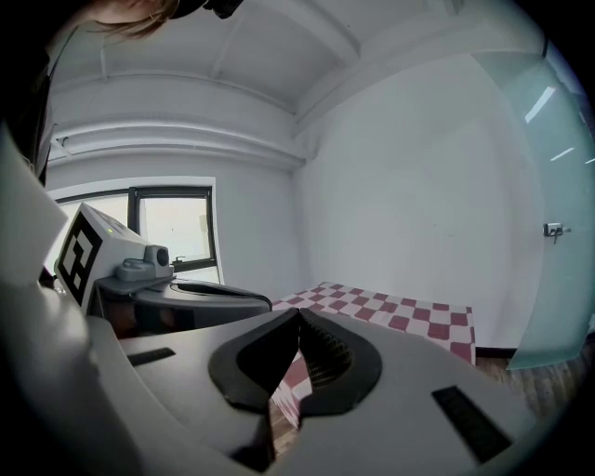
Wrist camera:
Need depth of the checked cloth @ (399, 312) from the camera. I need it in metres. Digits only.
Answer:
0.45
Need depth of the spot at pixel (302, 258) from the camera. I need it in metres. Digits only.
Answer:
1.92
Need depth of the spot at pixel (307, 129) from the camera. I need it in metres. Digits only.
Answer:
1.61
